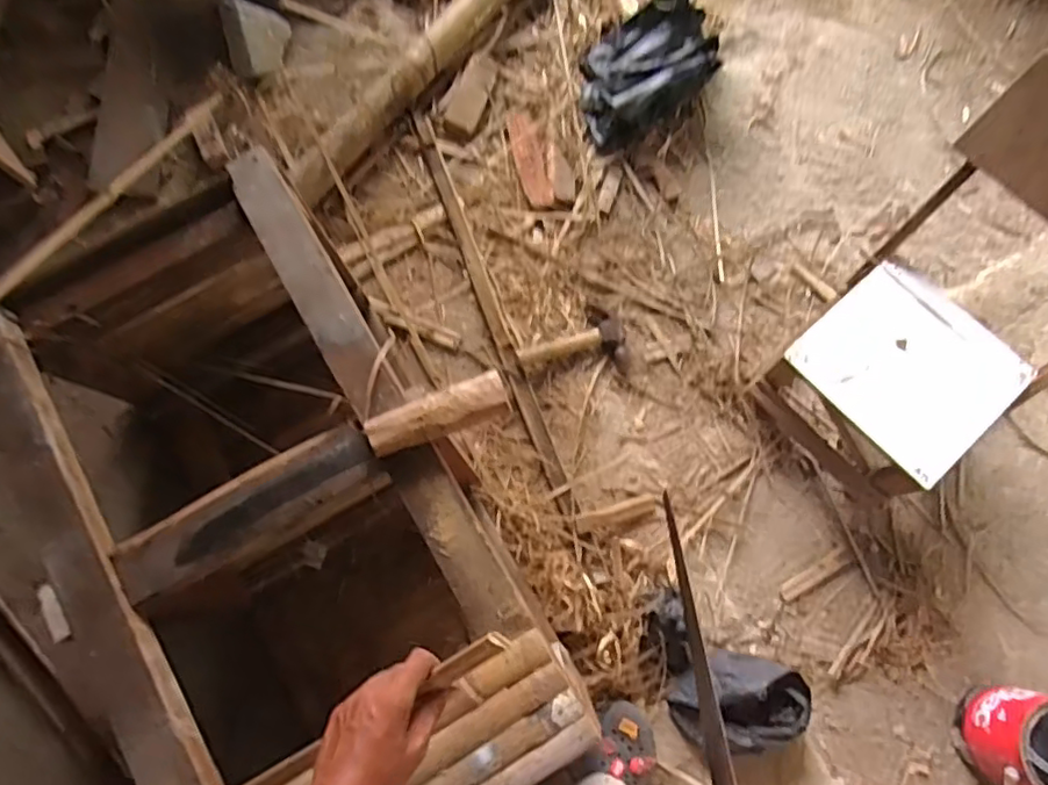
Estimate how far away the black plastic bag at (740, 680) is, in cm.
108.1
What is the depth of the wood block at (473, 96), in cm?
139.5
